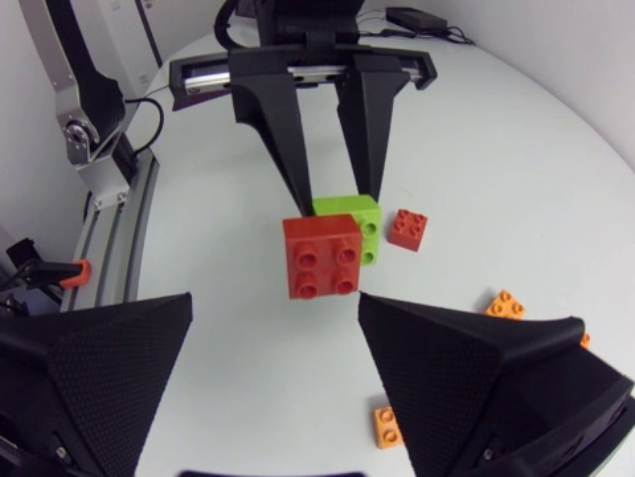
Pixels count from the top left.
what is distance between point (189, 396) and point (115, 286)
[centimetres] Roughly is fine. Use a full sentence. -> The distance separating point (189, 396) and point (115, 286) is roughly 13 centimetres.
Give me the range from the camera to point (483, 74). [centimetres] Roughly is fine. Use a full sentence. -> The estimated depth of point (483, 74) from the camera is 55 centimetres.
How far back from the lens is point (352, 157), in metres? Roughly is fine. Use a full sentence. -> Measured from the camera, point (352, 157) is 0.17 metres away.
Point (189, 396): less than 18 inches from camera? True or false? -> true
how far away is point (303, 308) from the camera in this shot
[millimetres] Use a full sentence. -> The estimated depth of point (303, 308) from the camera is 259 millimetres.
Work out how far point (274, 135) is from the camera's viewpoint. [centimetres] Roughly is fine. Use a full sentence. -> The z-distance from the camera to point (274, 135) is 14 centimetres.
